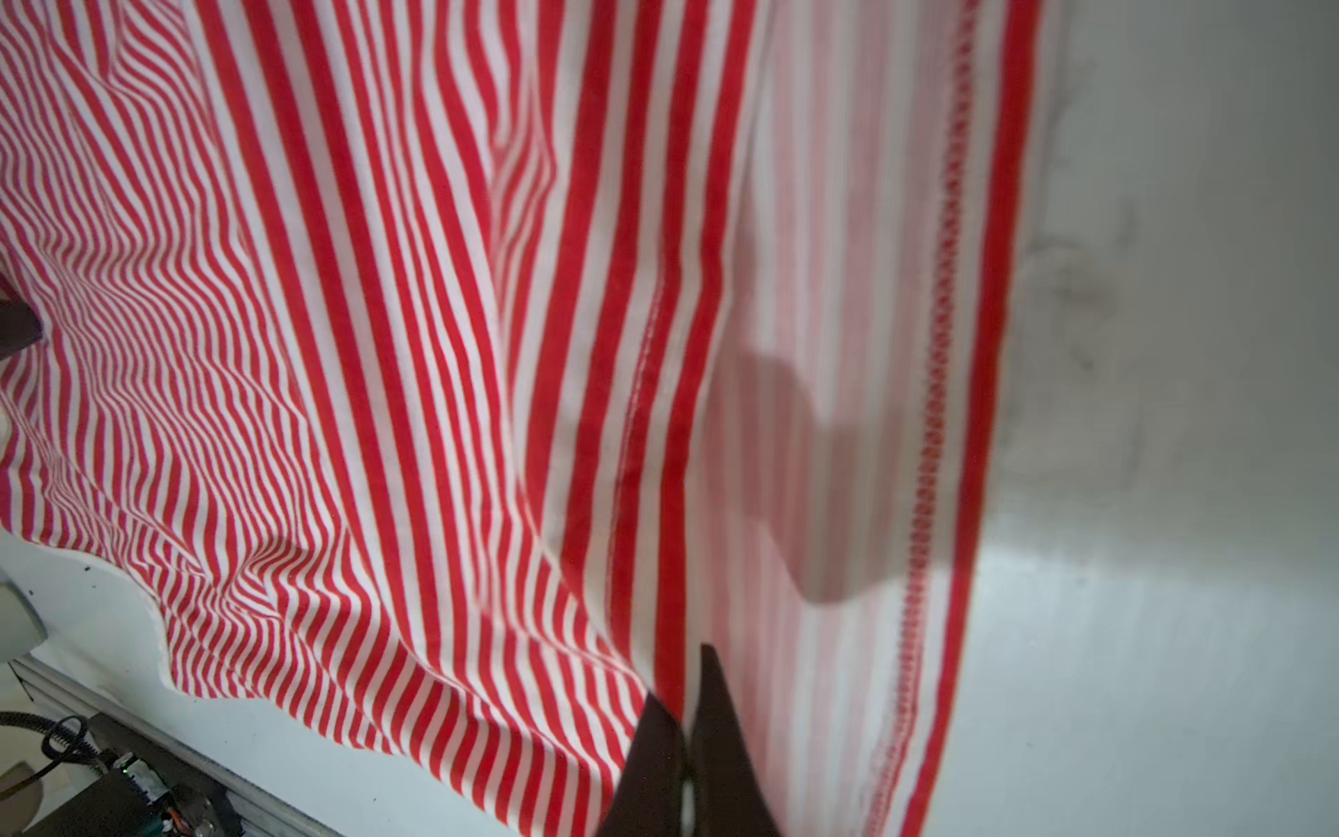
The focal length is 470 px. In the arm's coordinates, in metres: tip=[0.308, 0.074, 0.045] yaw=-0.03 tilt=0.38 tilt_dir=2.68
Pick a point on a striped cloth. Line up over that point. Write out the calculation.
Striped cloth: pixel (318, 434)
Where the gripper would land: (722, 568)
Gap right in the picture ≈ -0.145 m
Gap up in the picture ≈ 0.019 m
Picture right, in the arm's axes = (cos(yaw), sin(yaw)) = (cos(-0.03), sin(-0.03)) = (1.000, -0.030)
Picture up, in the arm's axes = (-sin(yaw), cos(yaw)) = (0.030, 1.000)
Move = gap right × picture right + gap up × picture up = -0.145 × (1.000, -0.030) + 0.019 × (0.030, 1.000) = (-0.144, 0.023) m
New position = tip + move = (0.308, 0.074) + (-0.144, 0.023) = (0.164, 0.097) m
Distance to move = √((-0.144)² + 0.023²) = 0.146 m
Already lined up (within 0.02 m)? 0.146 ≥ 0.02, so no
